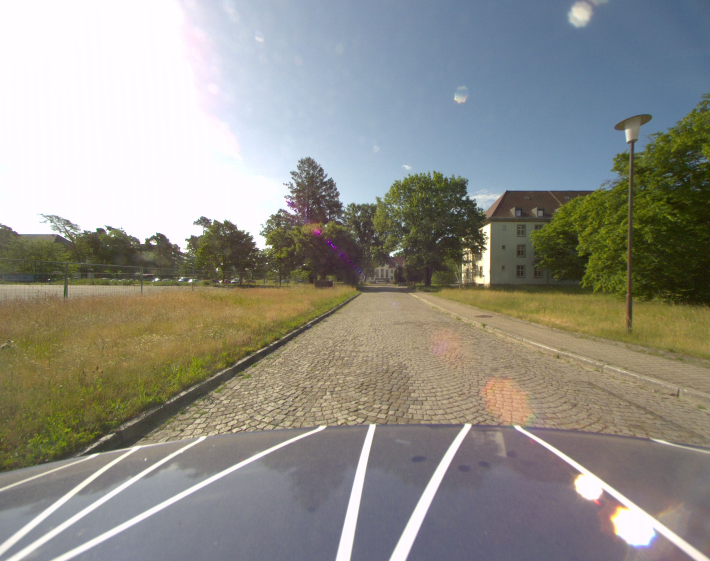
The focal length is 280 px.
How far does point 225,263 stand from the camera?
1895 inches

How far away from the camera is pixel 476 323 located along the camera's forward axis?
34.3 ft

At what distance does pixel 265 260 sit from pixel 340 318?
3756 cm

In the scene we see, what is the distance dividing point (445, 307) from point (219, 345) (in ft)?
45.1

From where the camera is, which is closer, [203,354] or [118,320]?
[203,354]

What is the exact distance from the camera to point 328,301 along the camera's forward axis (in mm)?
17889

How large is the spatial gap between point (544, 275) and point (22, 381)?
55.6 m

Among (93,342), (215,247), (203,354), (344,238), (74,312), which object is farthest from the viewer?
(215,247)

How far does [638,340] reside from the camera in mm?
6119

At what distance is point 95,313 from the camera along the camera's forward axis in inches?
287

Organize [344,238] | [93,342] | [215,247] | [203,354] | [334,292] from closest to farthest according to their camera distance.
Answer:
[203,354] → [93,342] → [334,292] → [344,238] → [215,247]

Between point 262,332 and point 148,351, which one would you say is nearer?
point 148,351

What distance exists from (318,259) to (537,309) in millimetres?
37443

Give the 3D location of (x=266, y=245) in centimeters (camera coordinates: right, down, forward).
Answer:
(-1477, -595, 4894)

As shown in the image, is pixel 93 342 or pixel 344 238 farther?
pixel 344 238

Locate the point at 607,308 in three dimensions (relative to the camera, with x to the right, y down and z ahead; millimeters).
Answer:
(11824, 1288, 12441)

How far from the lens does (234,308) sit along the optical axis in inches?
440

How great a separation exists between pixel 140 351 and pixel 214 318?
283 cm

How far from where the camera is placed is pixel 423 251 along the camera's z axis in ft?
123

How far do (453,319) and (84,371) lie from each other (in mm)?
11682

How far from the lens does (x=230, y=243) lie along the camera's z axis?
48.2 metres

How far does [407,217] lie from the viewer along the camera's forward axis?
42480 mm

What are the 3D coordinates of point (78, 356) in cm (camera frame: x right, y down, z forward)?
(-429, 119, 469)
